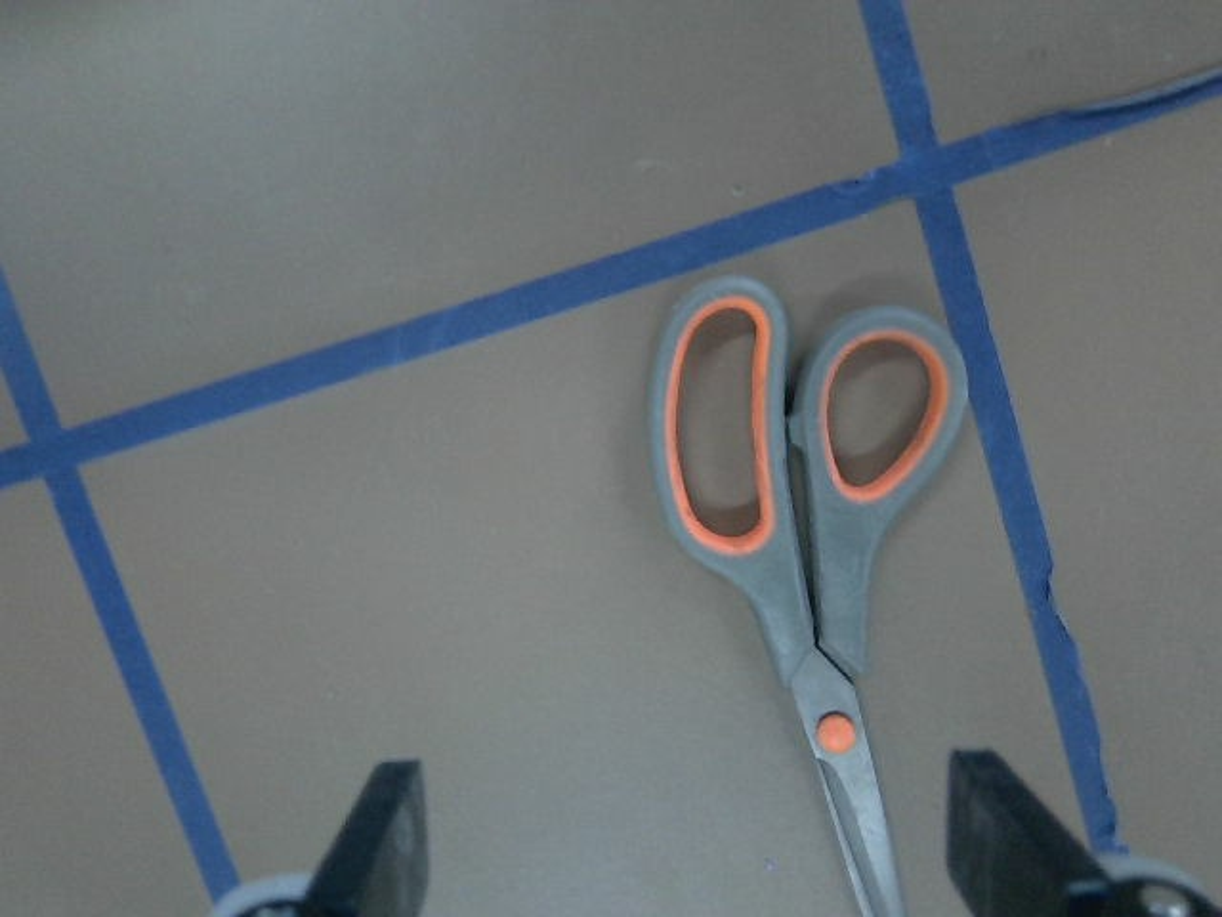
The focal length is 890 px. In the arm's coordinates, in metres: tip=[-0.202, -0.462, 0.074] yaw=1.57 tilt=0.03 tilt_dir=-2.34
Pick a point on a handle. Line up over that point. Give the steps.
Handle: pixel (760, 562)
Spot straight below the gripper: (668, 649)
Gap right in the picture ~ 0.023 m
Gap up in the picture ~ 0.026 m
Picture right, in the arm's axes = (cos(yaw), sin(yaw)) = (cos(1.57), sin(1.57)) = (0.001, 1.000)
Picture up, in the arm's axes = (-sin(yaw), cos(yaw)) = (-1.000, 0.001)
Move = gap right * picture right + gap up * picture up = 0.023 * (0.001, 1.000) + 0.026 * (-1.000, 0.001) = (-0.026, 0.023) m
Target = tip + move = (-0.202, -0.462) + (-0.026, 0.023) = (-0.228, -0.439) m
Distance to move = sqrt((-0.026)**2 + 0.023**2) = 0.035 m
Already lined up (within 0.02 m)? 0.035 >= 0.02, so no
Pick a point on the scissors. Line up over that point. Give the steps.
Scissors: pixel (808, 606)
Spot straight below the gripper: (668, 649)
Gap right in the picture ~ 0.036 m
Gap up in the picture ~ 0.013 m
Picture right, in the arm's axes = (cos(yaw), sin(yaw)) = (cos(1.57), sin(1.57)) = (0.001, 1.000)
Picture up, in the arm's axes = (-sin(yaw), cos(yaw)) = (-1.000, 0.001)
Move = gap right * picture right + gap up * picture up = 0.036 * (0.001, 1.000) + 0.013 * (-1.000, 0.001) = (-0.013, 0.036) m
Target = tip + move = (-0.202, -0.462) + (-0.013, 0.036) = (-0.215, -0.426) m
Distance to move = sqrt((-0.013)**2 + 0.036**2) = 0.038 m
Already lined up (within 0.02 m)? 0.038 >= 0.02, so no
